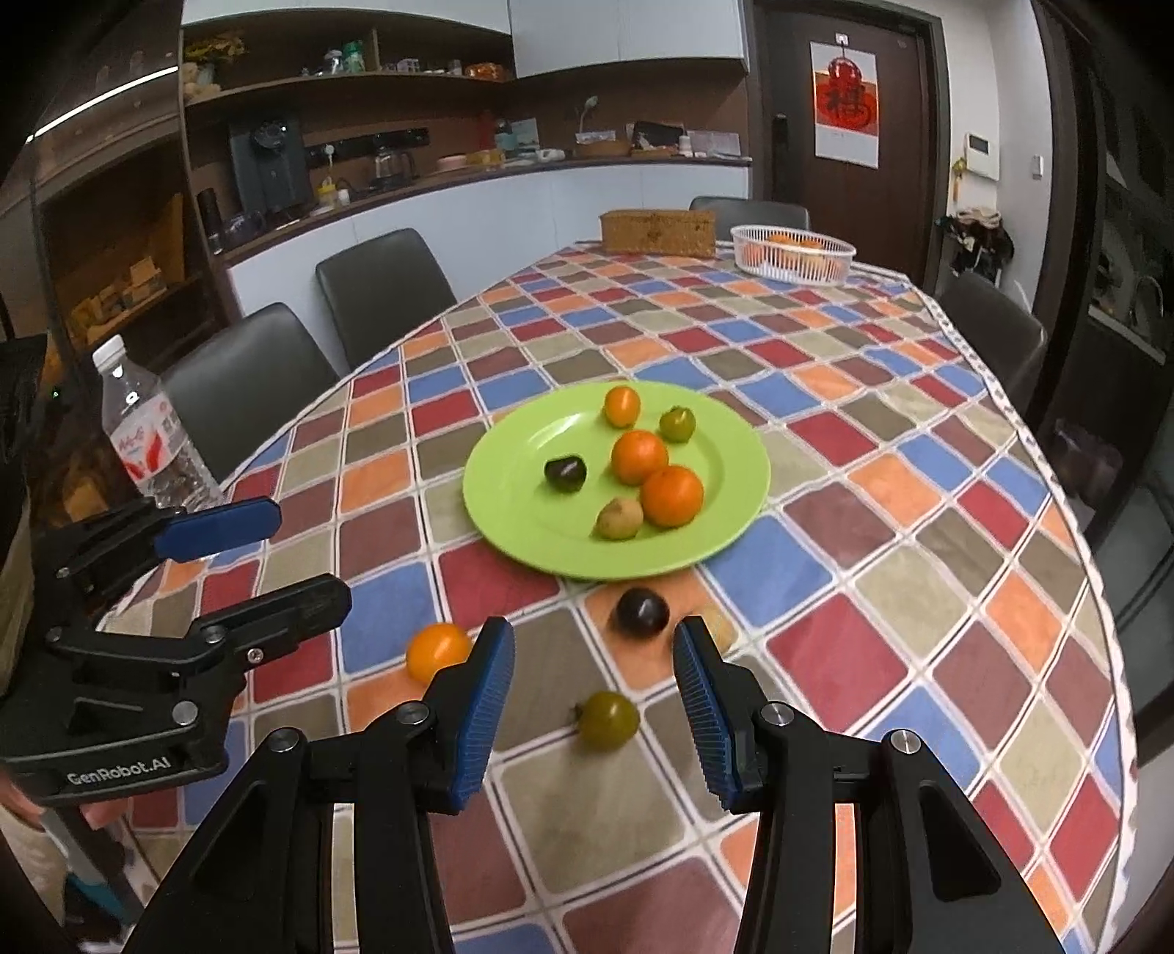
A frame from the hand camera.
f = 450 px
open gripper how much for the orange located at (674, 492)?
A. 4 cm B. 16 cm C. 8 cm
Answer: A.
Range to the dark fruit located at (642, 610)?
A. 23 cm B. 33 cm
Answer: A.
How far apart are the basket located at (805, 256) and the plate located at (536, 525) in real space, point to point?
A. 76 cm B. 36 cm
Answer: A.
